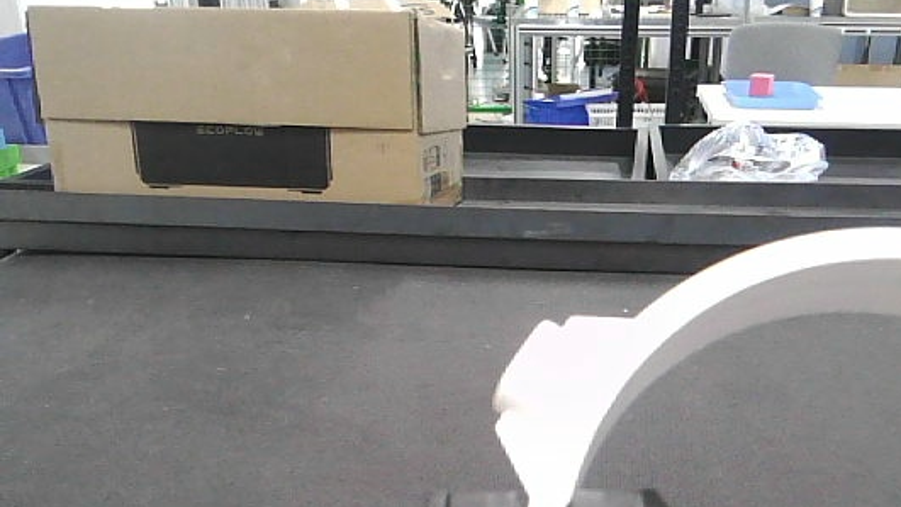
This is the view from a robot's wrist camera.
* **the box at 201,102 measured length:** 0.53 meters
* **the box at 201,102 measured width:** 0.22 meters
